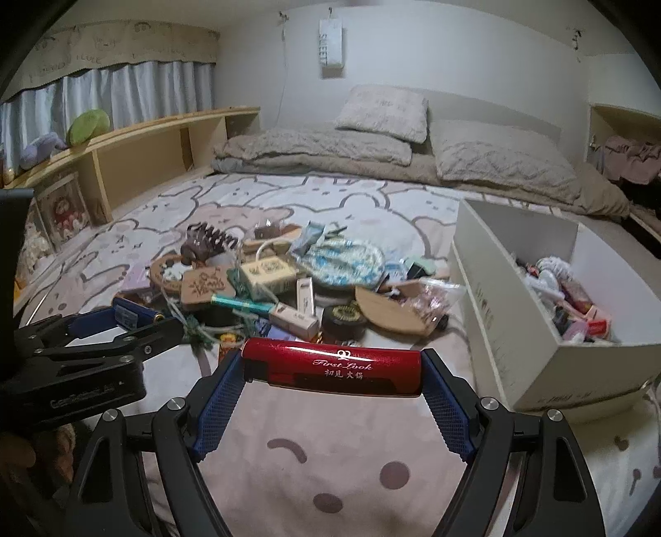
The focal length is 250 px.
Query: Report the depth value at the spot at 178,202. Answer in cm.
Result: 69.6 centimetres
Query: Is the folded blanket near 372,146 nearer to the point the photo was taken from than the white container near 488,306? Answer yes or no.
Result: no
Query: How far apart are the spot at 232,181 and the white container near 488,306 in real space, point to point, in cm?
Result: 91.8 centimetres
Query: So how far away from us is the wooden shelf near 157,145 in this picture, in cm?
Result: 85.3 centimetres
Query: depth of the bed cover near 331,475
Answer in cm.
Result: 15.3 centimetres
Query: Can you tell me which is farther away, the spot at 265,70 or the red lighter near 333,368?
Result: the spot at 265,70
